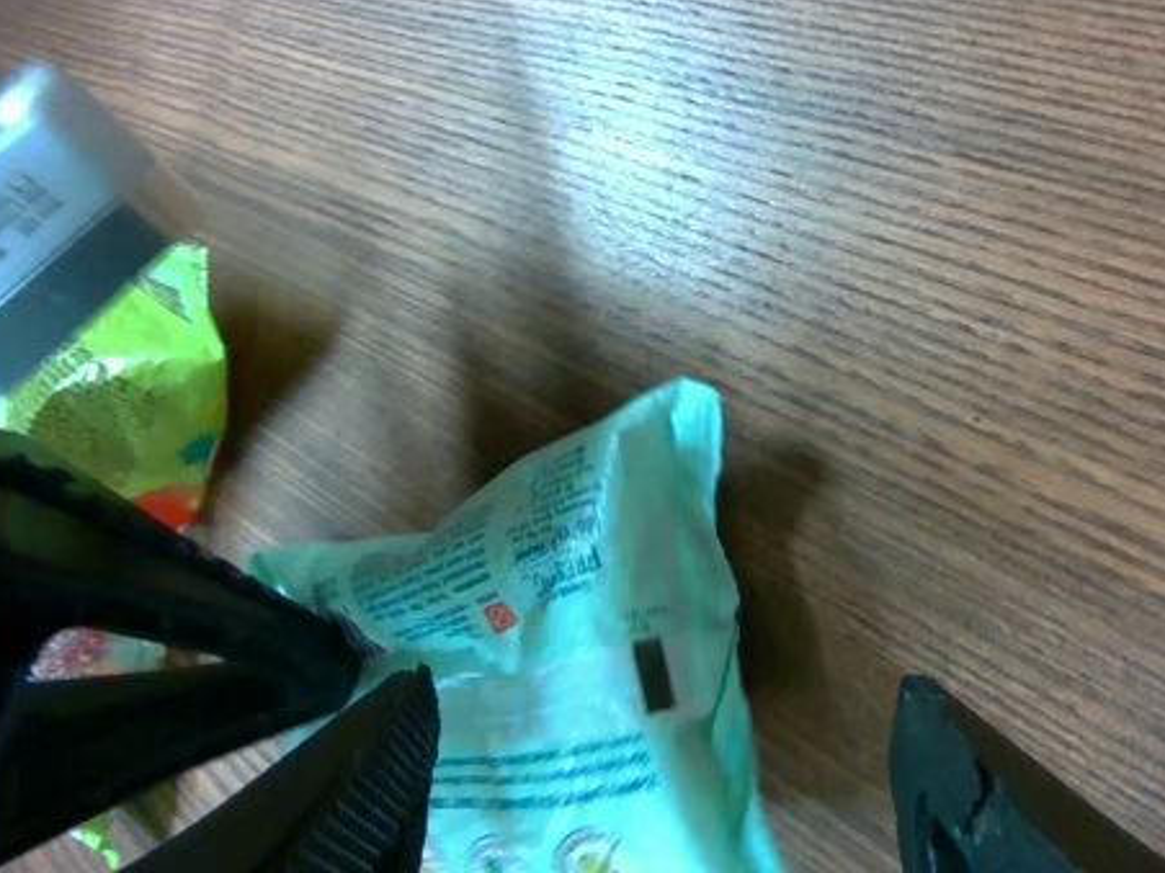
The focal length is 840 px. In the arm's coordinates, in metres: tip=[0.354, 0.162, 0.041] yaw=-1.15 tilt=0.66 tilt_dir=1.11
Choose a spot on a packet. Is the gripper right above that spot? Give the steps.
Packet: pixel (558, 601)
Going straight down, the gripper lands at: (807, 628)
Gap right in the image ≈ -0.033 m
Gap up in the image ≈ 0.006 m
Image right, in the arm's axes = (cos(yaw), sin(yaw)) = (cos(-1.15), sin(-1.15)) = (0.408, -0.913)
Image up, in the arm's axes = (-sin(yaw), cos(yaw)) = (0.913, 0.408)
Move = gap right · image right + gap up · image up = -0.033 · (0.408, -0.913) + 0.006 · (0.913, 0.408) = (-0.008, 0.033) m
New position = tip + move = (0.354, 0.162) + (-0.008, 0.033) = (0.346, 0.195) m
Length of the move = √((-0.008)² + 0.033²) = 0.034 m
Lined up (within 0.02 m)? 0.034 ≥ 0.02, so no
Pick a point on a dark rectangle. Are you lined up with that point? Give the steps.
Dark rectangle: pixel (650, 650)
Going straight down, the gripper lands at: (807, 628)
Gap right in the image ≈ -0.017 m
Gap up in the image ≈ -0.001 m
Image right, in the arm's axes = (cos(yaw), sin(yaw)) = (cos(-1.15), sin(-1.15)) = (0.408, -0.913)
Image up, in the arm's axes = (-sin(yaw), cos(yaw)) = (0.913, 0.408)
Move = gap right · image right + gap up · image up = -0.017 · (0.408, -0.913) + (-0.001) · (0.913, 0.408) = (-0.008, 0.015) m
New position = tip + move = (0.354, 0.162) + (-0.008, 0.015) = (0.346, 0.177) m
Length of the move = √((-0.008)² + 0.015²) = 0.017 m
Lined up (within 0.02 m)? 0.017 < 0.02, so yes
